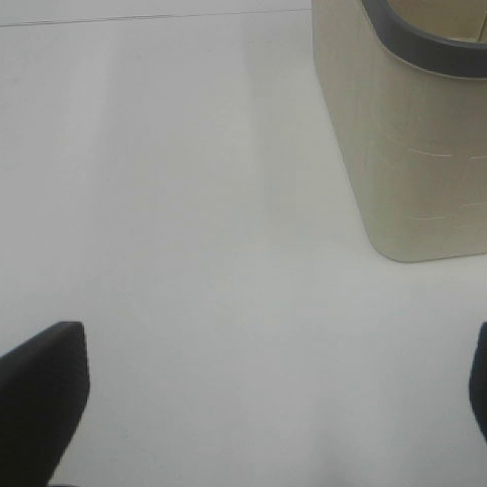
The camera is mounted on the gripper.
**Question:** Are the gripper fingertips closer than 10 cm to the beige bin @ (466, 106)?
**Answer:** no

